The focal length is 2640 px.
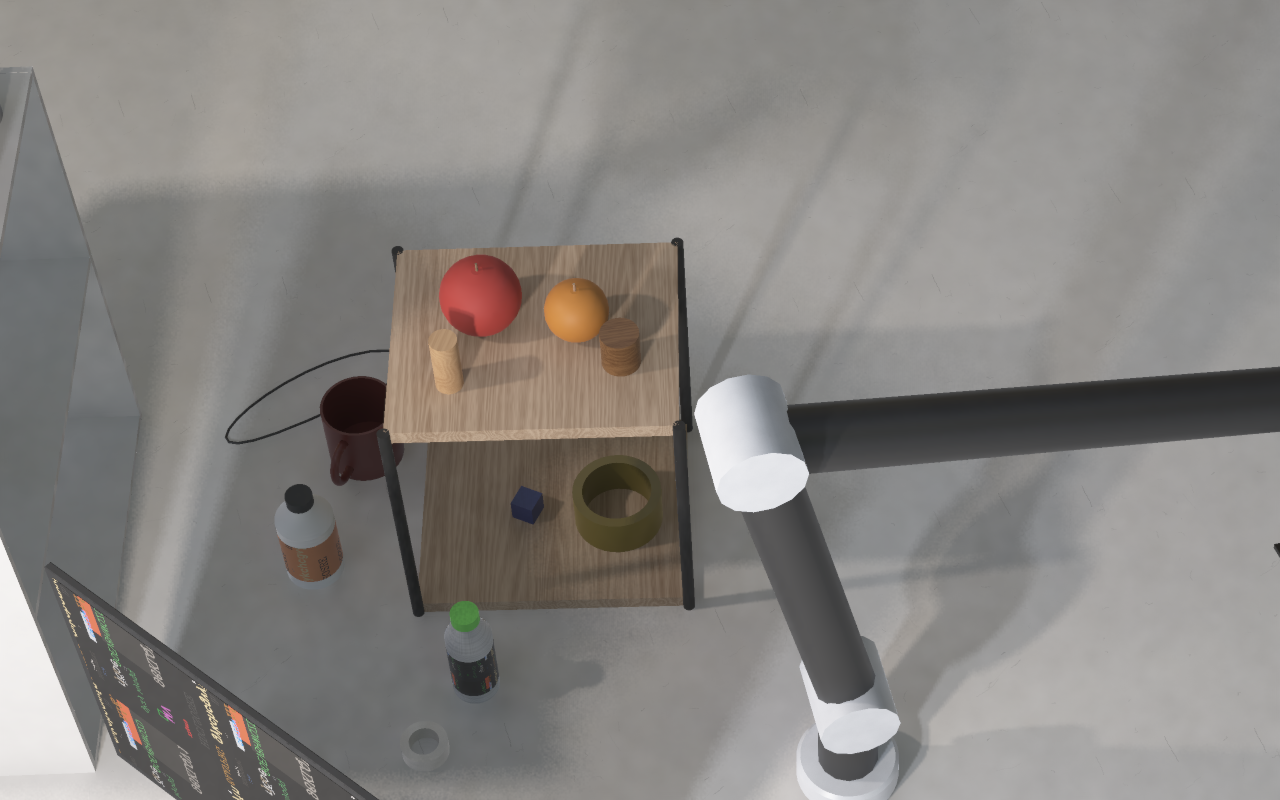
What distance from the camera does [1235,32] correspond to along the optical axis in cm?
336.4

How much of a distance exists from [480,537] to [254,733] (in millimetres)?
618

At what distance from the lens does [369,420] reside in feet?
9.94

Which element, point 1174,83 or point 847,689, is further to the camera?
point 1174,83

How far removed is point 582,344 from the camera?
2.68m

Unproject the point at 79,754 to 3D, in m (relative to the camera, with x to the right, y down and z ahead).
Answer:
(-0.581, 0.367, 2.732)

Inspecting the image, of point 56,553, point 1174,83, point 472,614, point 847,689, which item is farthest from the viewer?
point 1174,83

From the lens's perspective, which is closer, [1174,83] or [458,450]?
[458,450]

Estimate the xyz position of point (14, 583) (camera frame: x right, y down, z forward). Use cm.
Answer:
(-59.0, 17.3, 248.8)

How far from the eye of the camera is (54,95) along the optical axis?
3.39 metres

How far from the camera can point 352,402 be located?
3.00m

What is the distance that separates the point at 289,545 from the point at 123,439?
0.31m

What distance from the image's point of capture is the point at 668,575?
2.86 m

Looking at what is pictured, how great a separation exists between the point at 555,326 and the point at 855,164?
73.0 centimetres

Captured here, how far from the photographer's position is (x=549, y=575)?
2.87 metres

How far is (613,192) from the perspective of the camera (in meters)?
3.24

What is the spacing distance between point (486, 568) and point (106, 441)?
487mm
